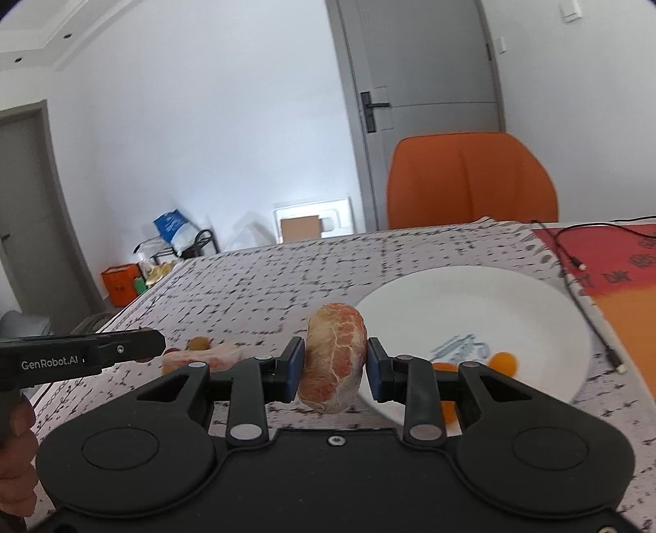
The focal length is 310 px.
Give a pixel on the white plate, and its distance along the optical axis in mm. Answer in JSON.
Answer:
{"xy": [472, 295], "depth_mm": 284}

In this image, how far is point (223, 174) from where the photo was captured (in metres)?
1.765

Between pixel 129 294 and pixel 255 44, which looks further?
pixel 129 294

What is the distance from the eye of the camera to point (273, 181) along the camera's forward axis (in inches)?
68.84

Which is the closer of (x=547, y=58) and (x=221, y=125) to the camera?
(x=547, y=58)

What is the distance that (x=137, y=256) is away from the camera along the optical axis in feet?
5.917

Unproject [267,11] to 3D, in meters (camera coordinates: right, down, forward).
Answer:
(-0.403, -1.505, 1.265)

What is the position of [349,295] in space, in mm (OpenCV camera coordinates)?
(14, 29, 355)

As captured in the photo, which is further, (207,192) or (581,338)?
(207,192)

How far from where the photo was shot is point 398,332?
269 mm

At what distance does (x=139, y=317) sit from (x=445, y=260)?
0.464 m

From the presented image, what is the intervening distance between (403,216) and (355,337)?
1.953ft

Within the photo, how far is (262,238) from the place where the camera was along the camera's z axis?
1.786 metres

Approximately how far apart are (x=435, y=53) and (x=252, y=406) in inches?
71.01

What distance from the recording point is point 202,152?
171.0 cm

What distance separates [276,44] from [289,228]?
3.681ft

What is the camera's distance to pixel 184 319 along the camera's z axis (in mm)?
373

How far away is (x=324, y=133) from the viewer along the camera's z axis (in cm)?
158.4
